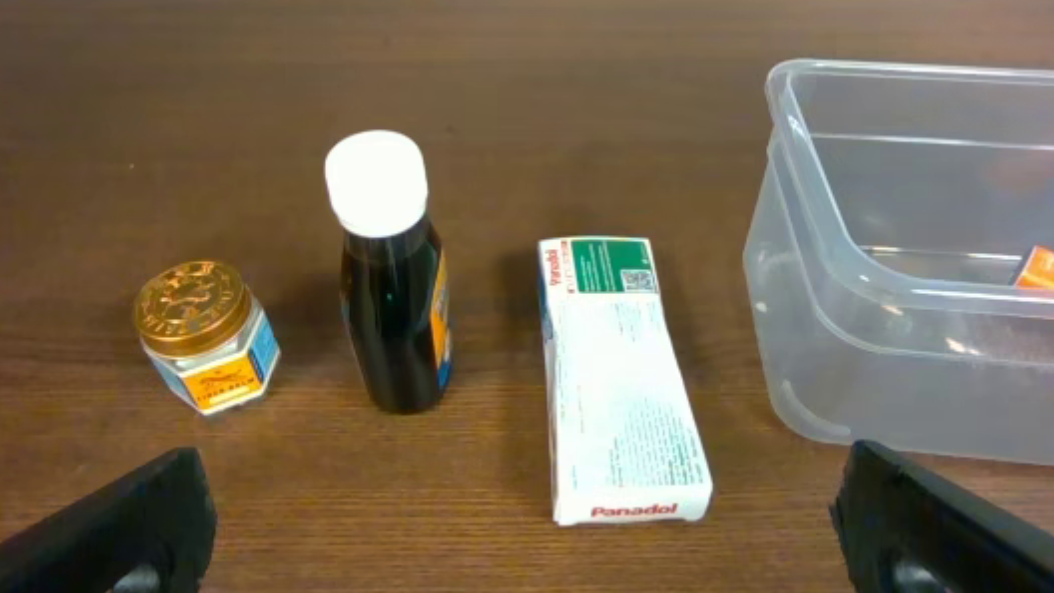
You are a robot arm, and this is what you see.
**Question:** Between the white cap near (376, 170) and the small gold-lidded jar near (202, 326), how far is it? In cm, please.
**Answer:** Approx. 9.2 cm.

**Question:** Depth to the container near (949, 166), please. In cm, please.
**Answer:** Approx. 29.3 cm.

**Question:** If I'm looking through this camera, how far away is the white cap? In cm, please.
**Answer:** Approx. 19.6 cm.

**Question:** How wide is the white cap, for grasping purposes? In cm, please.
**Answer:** Approx. 2.9 cm.

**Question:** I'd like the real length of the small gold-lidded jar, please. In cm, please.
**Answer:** Approx. 5.8 cm.

